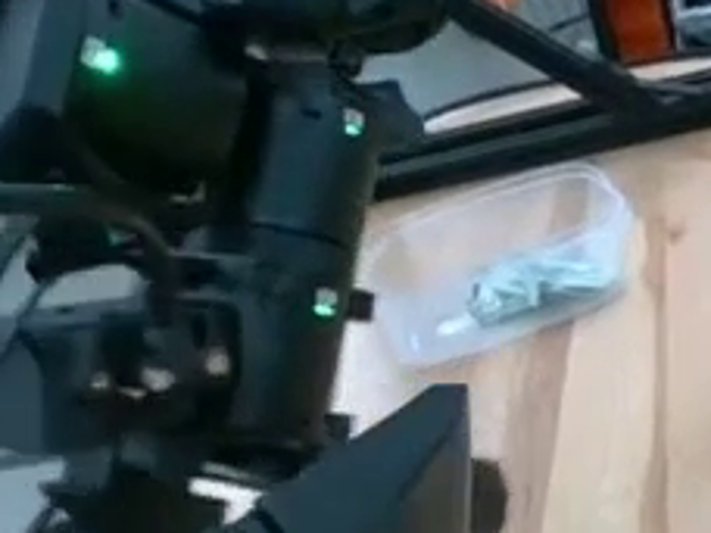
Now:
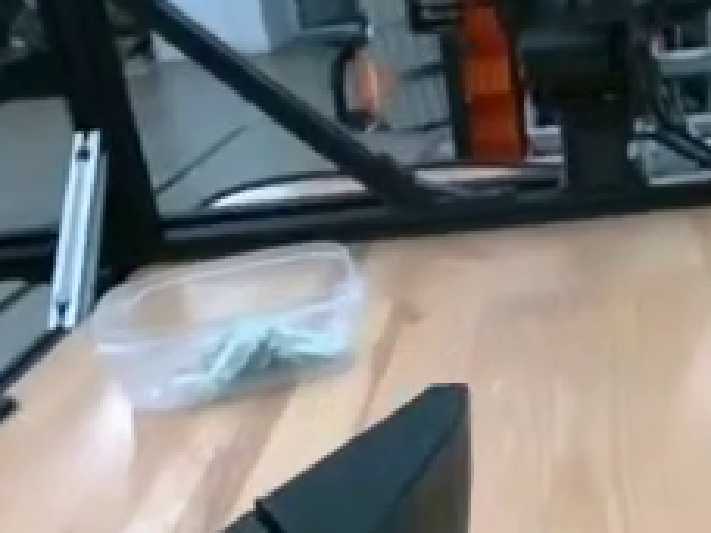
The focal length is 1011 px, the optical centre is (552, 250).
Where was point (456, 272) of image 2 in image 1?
[705, 179]
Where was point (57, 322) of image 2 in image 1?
hidden
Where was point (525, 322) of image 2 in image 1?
out of view
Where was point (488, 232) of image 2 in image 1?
out of view
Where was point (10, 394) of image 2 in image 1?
hidden
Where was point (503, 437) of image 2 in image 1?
out of view
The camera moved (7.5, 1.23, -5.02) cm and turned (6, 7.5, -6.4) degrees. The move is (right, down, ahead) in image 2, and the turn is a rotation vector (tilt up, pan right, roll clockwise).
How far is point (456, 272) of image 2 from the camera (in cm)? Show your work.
In image 1: (705, 179)
Lens distortion: small
Corrected for the turn = (705, 179) rotated by (-6, -7.5, 6.4) degrees = (573, 295)
Parallax in x = 573 - 456 = 117 px
Pixels from centre = 573 - 552 = 21 px
Depth = (focal length * move right - pixels from centre * move ahead) / parallax = (1011 * 7.5 - 21 * (-5.02)) / 117 = (7582.5 - (-105.42)) / 117 = 7687.92 / 117 = 65.7 cm
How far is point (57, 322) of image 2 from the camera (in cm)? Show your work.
In image 1: hidden, so can't triangulate
Depth by eye ≈ 65.8 cm
